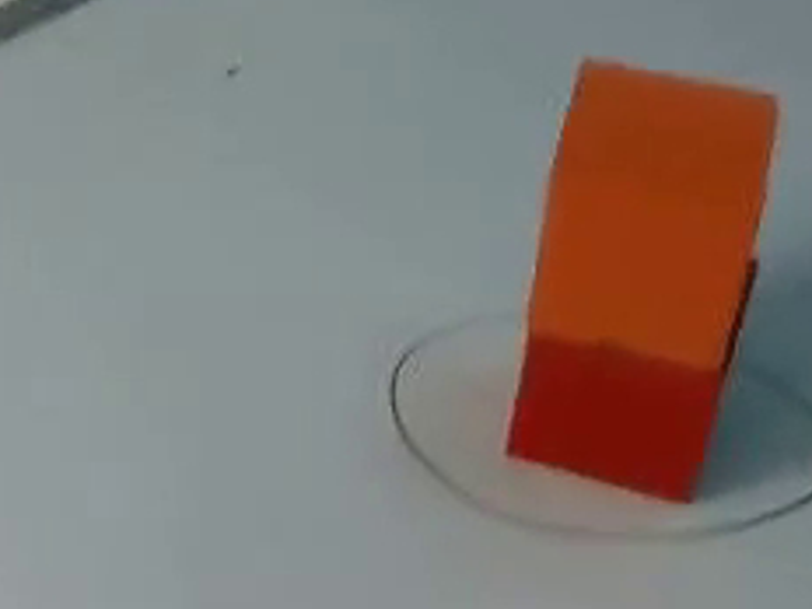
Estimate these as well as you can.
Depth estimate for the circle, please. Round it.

57 cm

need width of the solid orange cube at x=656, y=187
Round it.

5 cm

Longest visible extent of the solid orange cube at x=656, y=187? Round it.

11 cm

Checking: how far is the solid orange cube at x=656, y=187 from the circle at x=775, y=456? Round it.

11 cm

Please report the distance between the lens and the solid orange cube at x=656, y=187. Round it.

50 cm

